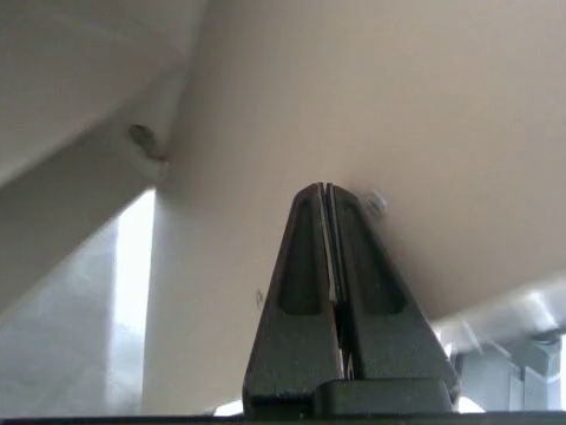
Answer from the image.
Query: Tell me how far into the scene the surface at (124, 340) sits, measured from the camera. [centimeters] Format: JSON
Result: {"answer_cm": 65.1}
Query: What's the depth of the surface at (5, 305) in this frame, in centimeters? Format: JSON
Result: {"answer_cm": 47.2}
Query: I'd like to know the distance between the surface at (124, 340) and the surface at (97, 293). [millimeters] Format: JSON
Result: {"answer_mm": 92}
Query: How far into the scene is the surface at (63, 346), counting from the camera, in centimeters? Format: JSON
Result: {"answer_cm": 60.6}
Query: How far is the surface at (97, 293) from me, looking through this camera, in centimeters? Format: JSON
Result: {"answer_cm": 65.2}
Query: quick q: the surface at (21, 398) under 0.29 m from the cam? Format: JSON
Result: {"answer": false}
